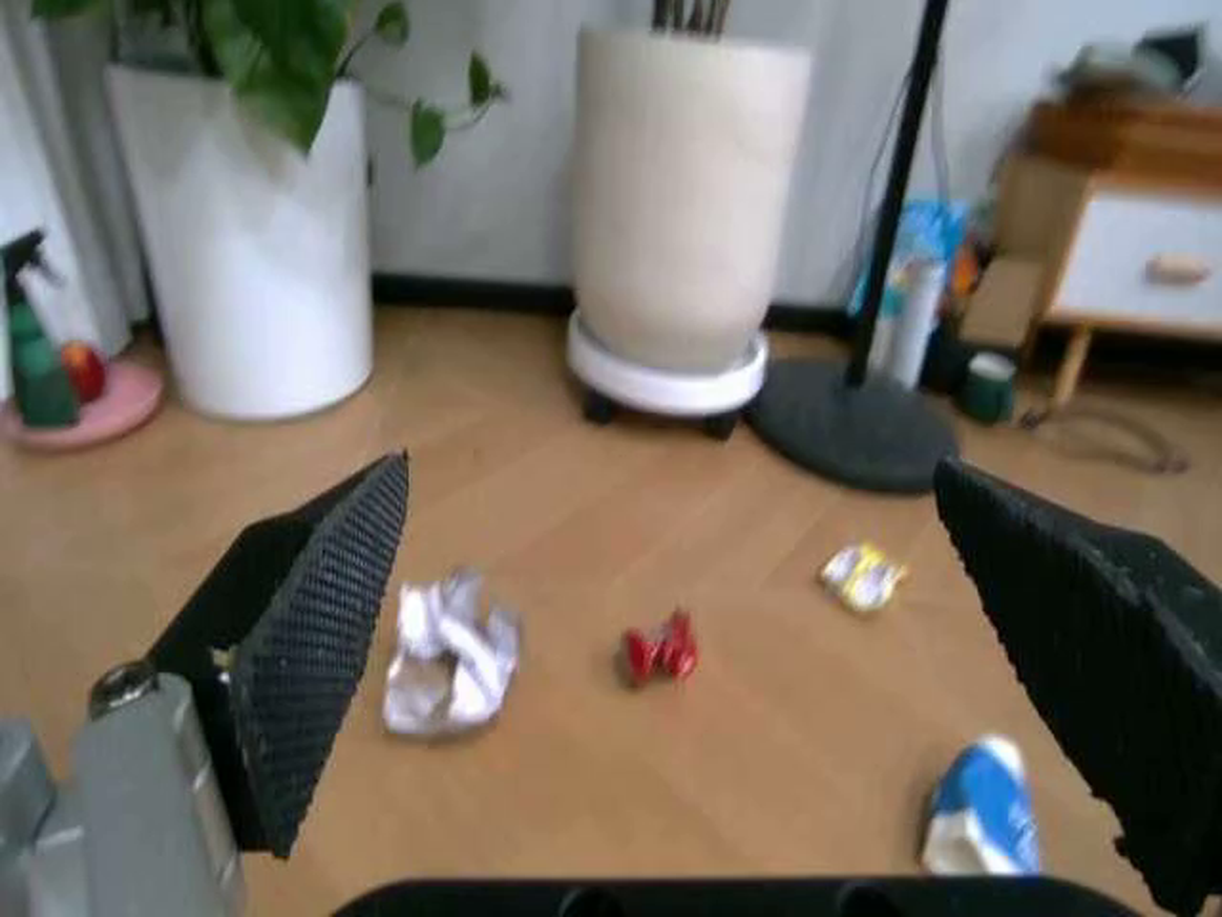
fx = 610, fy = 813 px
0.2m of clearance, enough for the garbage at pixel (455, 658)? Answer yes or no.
yes

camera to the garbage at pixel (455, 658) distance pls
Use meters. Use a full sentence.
Along the camera's viewing axis, the garbage at pixel (455, 658) is 0.661m out.

